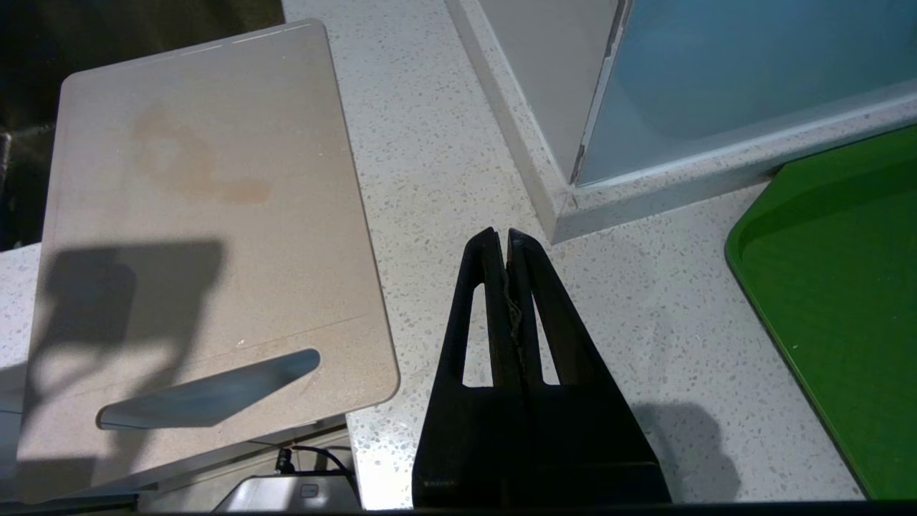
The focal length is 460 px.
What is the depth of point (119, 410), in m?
0.333
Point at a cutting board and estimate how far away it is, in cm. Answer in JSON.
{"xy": [201, 216], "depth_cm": 39.7}
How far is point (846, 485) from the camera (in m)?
0.291
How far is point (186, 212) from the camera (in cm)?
39.9
